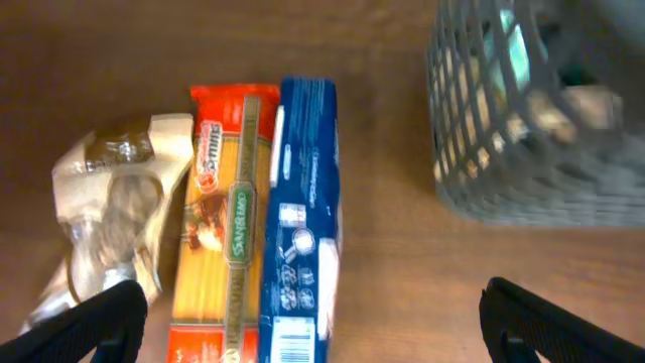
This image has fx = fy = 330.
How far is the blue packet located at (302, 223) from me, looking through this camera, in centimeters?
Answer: approx. 27.3 centimeters
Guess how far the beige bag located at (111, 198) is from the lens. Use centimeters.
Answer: approx. 31.3 centimeters
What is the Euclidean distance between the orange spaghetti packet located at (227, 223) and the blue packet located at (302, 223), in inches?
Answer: approx. 3.3 inches
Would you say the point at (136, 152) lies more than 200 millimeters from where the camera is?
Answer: yes
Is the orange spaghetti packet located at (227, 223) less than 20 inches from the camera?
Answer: yes
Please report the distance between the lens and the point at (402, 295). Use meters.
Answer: approx. 0.320 meters
